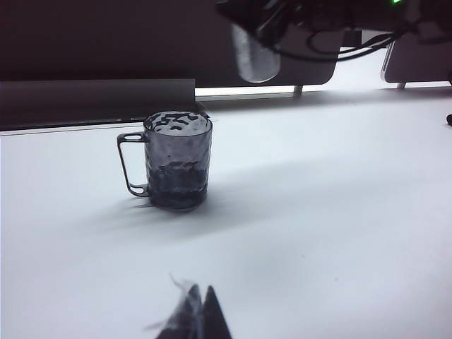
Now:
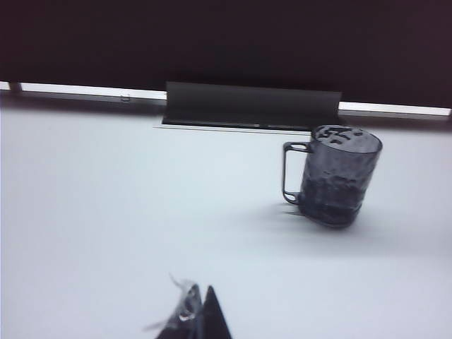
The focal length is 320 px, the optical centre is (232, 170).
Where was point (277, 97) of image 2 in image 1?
[128, 89]
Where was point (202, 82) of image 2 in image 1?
[38, 79]
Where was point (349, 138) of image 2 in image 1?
[187, 123]
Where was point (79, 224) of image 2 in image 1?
out of view
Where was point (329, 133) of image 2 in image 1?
[167, 120]
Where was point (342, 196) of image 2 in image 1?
[185, 180]
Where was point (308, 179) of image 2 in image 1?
[149, 169]
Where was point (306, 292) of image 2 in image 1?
[151, 283]
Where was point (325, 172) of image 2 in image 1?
[162, 160]
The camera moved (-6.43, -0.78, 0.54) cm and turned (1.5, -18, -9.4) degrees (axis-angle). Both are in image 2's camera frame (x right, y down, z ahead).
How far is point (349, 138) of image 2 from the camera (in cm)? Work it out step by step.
In image 1: (187, 123)
Lens distortion: small
Corrected for the turn = (187, 123) rotated by (-1.5, 18, 9.4) degrees = (296, 133)
Disparity in x = 296 − 349 = -53 px
Pixels from centre = 296 − 232 = 64 px
Depth = (focal length × move right − pixels from centre × move ahead) ÷ disparity = (320 × (-6.43) − 64 × 0.54) ÷ (-53) = (-2057.6 − 34.56) ÷ (-53) = -2092.16 ÷ (-53) = 39.5 cm
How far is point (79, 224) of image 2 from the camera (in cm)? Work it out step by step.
In image 1: out of view, so can't triangulate
Depth ≈ 34.5 cm
